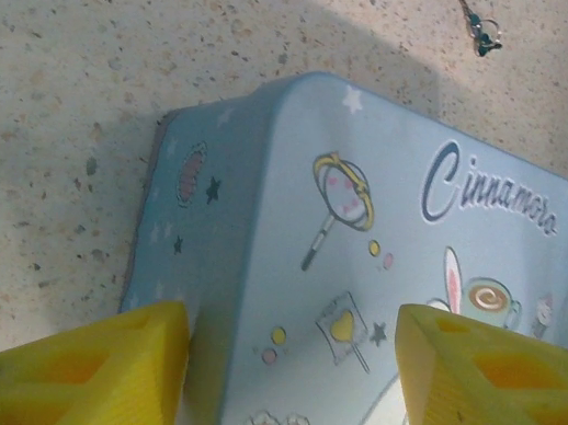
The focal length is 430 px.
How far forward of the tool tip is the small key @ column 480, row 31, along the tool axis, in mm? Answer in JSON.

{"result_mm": 204}

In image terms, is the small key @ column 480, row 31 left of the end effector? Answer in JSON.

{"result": false}

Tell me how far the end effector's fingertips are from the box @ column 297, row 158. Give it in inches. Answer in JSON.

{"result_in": 1.5}

